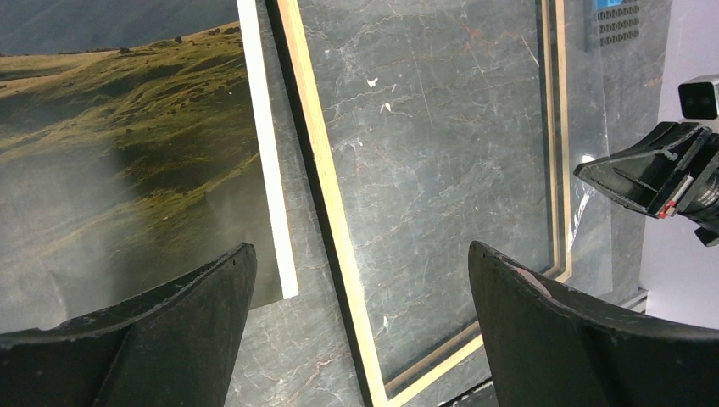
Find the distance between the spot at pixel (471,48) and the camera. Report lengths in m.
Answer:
around 0.363m
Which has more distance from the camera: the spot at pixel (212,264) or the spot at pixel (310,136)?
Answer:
the spot at pixel (310,136)
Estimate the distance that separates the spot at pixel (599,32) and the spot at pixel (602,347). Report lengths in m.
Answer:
around 0.555m
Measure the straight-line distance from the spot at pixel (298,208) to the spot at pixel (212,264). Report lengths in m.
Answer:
around 0.172m
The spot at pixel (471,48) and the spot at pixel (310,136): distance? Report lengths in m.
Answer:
around 0.202m
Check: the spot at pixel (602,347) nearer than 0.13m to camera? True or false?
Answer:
true
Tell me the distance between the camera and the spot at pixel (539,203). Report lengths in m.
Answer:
around 0.467m
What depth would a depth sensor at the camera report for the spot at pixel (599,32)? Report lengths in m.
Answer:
around 0.479m
